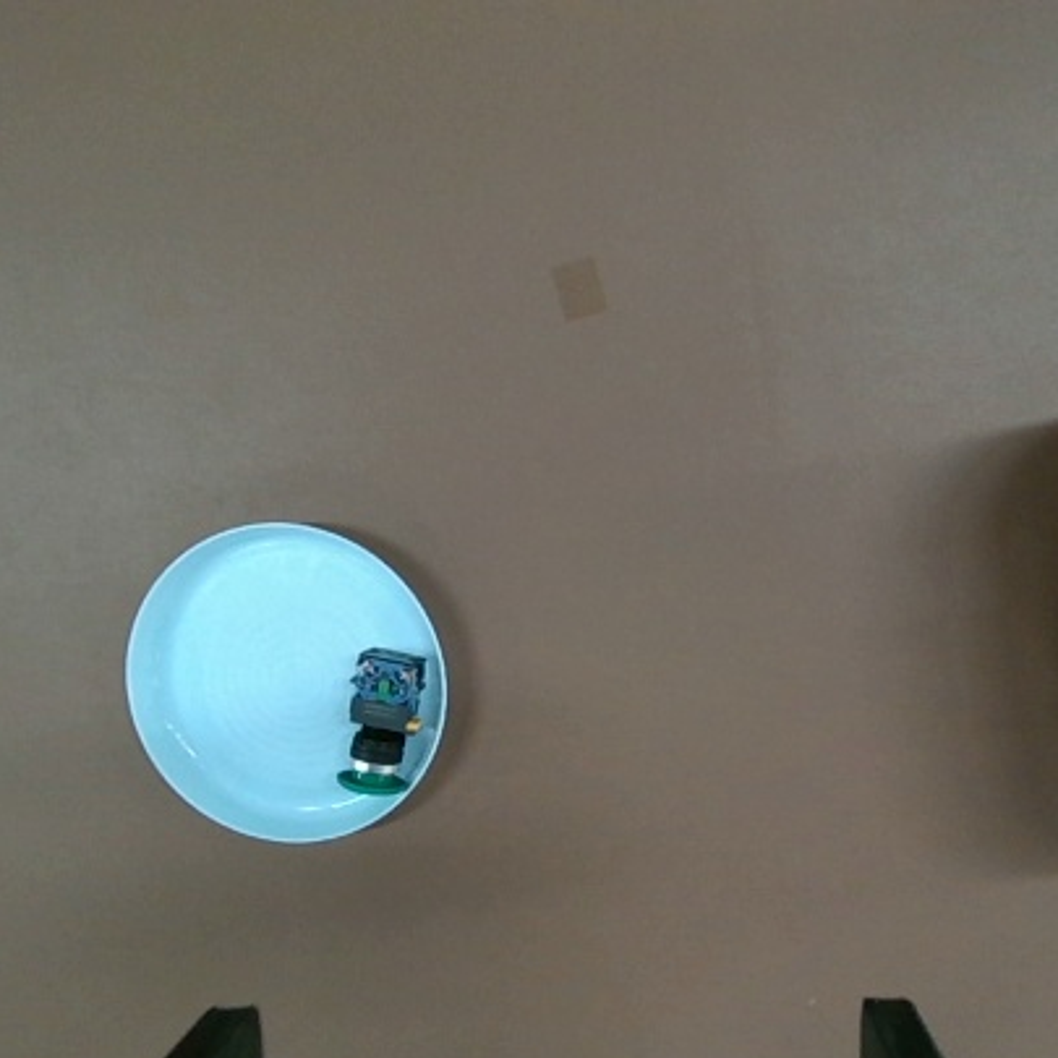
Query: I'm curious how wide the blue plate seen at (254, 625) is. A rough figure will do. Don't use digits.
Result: Seven inches
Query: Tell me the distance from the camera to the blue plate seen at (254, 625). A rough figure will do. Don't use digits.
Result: Twenty-three inches
